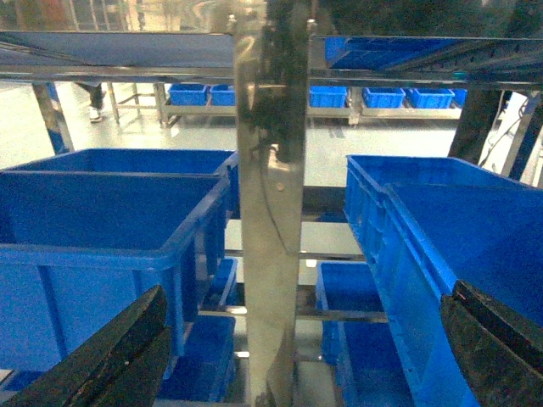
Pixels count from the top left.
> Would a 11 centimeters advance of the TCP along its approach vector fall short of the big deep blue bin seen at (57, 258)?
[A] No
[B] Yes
[B] Yes
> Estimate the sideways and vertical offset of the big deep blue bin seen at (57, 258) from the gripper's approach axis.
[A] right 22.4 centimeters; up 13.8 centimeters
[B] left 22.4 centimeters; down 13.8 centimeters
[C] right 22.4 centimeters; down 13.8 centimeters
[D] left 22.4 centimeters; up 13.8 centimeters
[B] left 22.4 centimeters; down 13.8 centimeters
